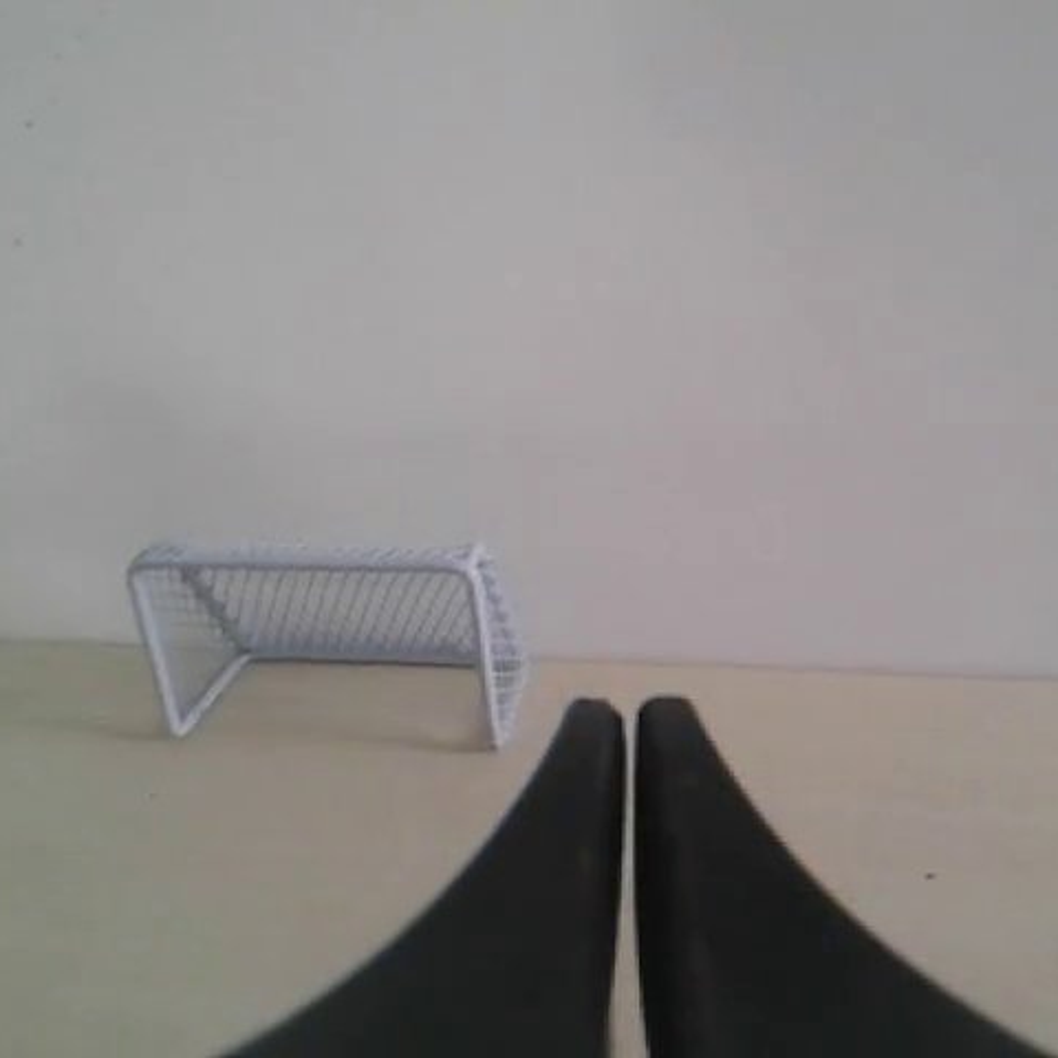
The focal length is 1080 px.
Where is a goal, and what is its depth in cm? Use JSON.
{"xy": [217, 611], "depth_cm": 69.1}
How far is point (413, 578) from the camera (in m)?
0.677
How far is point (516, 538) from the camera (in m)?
0.671
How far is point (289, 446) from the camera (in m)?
0.660
